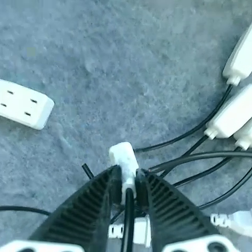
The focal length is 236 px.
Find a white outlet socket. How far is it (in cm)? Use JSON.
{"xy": [18, 104], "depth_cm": 20.2}
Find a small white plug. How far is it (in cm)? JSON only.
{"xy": [121, 156], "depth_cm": 14.4}
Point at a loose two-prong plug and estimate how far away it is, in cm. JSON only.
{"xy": [242, 222], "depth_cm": 19.0}
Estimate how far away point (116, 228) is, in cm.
19.5
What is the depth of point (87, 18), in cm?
24.2
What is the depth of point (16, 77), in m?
0.226
